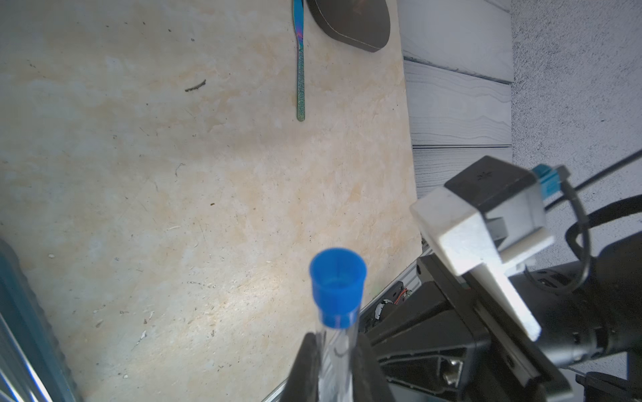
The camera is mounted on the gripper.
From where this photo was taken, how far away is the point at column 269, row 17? 33.6 cm.
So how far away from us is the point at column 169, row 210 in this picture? 26.8 cm.
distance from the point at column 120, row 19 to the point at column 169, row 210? 19.0 cm.
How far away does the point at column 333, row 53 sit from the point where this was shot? 42.0 cm.
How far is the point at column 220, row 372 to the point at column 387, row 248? 41.5 cm.
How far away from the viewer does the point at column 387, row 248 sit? 57.2 cm.
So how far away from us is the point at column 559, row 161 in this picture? 48.5 cm.
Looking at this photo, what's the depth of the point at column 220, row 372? 31.8 cm.
